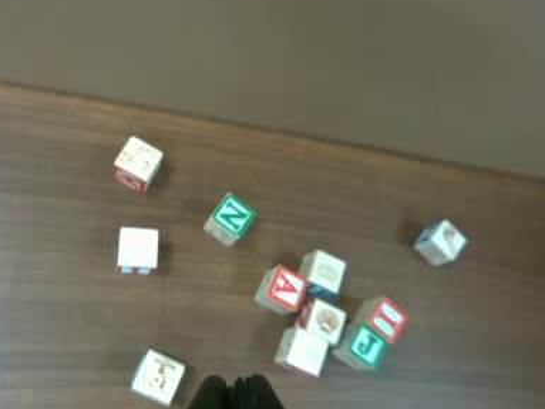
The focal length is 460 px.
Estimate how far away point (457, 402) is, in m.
0.436
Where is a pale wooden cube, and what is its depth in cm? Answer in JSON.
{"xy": [160, 371], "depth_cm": 34.4}
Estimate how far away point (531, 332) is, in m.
0.483
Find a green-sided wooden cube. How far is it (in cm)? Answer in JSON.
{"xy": [229, 221], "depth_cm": 39.3}
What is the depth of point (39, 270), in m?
0.369
